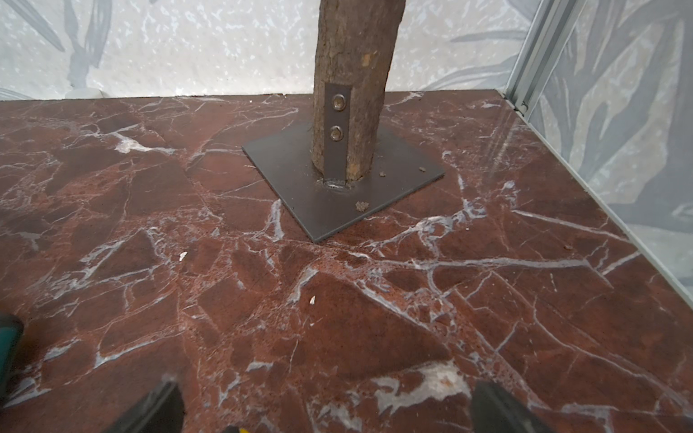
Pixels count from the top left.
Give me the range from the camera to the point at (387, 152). 30.9 centimetres.
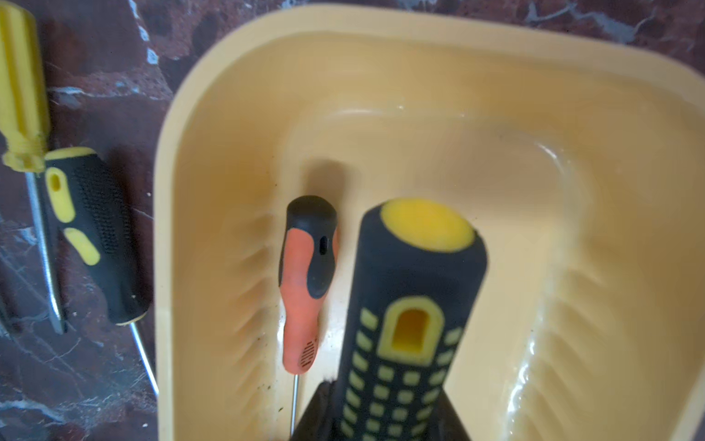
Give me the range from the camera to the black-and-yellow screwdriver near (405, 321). 5.5 centimetres.
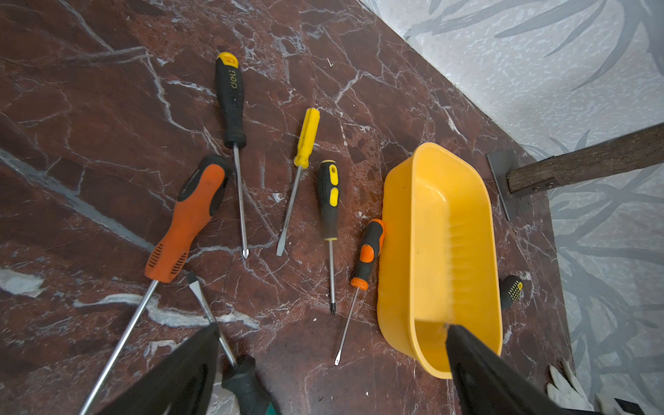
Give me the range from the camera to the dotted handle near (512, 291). 39.8 centimetres.
